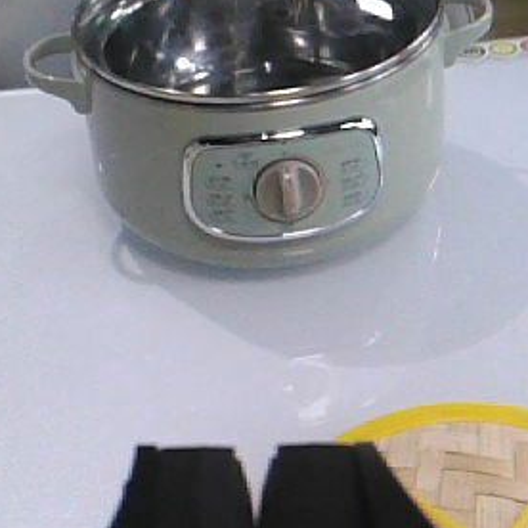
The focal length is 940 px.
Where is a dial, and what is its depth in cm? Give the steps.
Location: (287, 188)
Endpoints: (255, 190), (322, 190)
Size in pixels = 322 − 255 = 67 px
True size ≈ 3.9 cm
Distance = focal length × true size / size in pixels = 940 × 3.9 / 67 = 54.7 cm
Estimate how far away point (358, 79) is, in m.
0.53
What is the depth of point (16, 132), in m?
0.79
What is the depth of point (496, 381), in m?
0.54
